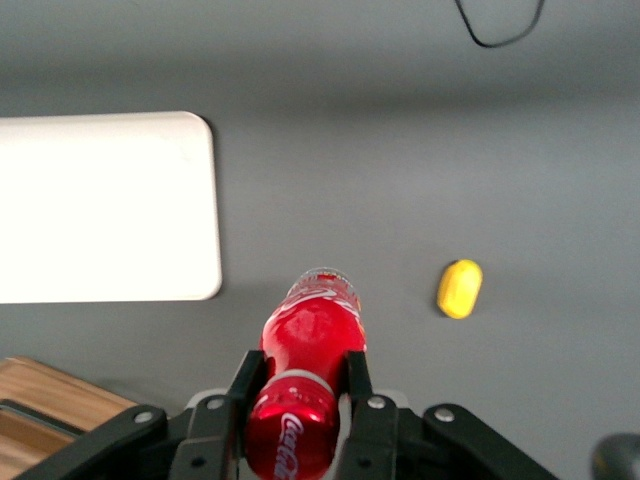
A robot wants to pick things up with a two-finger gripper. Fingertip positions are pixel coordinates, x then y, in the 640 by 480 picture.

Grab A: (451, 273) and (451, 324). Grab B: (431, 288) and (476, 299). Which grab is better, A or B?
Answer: B

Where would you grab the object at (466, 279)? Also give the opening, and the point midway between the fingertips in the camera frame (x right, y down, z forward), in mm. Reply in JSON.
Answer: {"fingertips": [[428, 277], [484, 295]], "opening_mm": 86, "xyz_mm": [190, 66, 555]}

